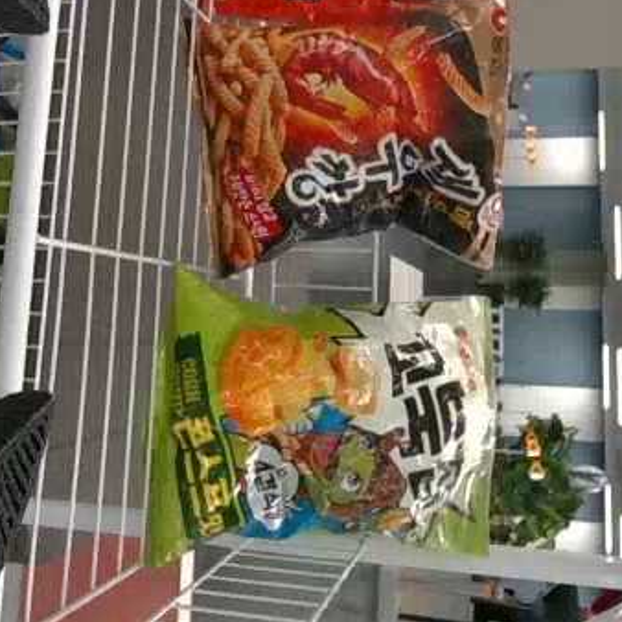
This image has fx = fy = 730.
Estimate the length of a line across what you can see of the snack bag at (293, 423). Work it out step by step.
Actual size ~ 21.6 cm
Edge pixels: (154, 416), (494, 435)
Size in the image = sqrt((494 - 154)**2 + (435 - 416)**2) = 341 px
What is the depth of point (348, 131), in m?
0.433
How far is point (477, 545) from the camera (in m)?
0.458
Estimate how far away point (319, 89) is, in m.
0.431
